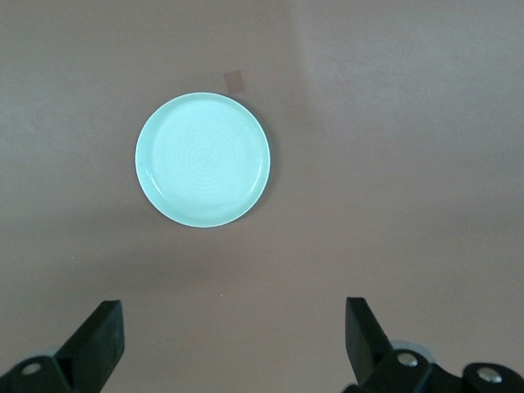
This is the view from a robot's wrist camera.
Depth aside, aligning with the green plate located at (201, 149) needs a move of 7.2 cm left and 5.0 cm up.
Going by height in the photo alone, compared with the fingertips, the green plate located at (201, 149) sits higher.
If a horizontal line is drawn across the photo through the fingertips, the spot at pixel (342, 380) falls below it.
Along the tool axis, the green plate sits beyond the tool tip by 37.0 cm.
